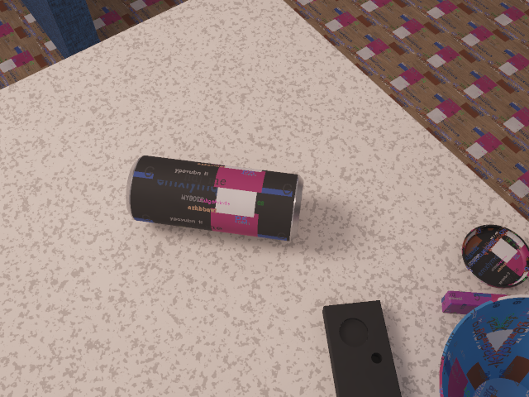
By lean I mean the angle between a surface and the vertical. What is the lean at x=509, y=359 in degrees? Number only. 36
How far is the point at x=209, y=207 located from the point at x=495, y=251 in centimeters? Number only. 23.2
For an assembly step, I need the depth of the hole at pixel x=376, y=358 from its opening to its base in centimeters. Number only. 1.0
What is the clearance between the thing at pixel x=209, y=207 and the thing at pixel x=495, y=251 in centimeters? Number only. 13.1
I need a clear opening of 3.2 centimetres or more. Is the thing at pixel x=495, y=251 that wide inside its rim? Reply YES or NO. YES
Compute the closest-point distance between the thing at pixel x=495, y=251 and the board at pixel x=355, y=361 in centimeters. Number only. 7.7
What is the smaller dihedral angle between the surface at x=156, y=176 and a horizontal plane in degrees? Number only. 7
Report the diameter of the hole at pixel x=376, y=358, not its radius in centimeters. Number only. 0.8
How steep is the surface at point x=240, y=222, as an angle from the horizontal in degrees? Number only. 67
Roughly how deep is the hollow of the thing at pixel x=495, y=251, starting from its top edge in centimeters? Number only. 0.6
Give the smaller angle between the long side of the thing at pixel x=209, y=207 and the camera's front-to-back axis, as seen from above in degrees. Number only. 81
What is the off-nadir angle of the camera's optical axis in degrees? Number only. 30
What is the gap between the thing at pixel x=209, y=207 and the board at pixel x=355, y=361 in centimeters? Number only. 5.6
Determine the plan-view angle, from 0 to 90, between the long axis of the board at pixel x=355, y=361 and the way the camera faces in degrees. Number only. 6
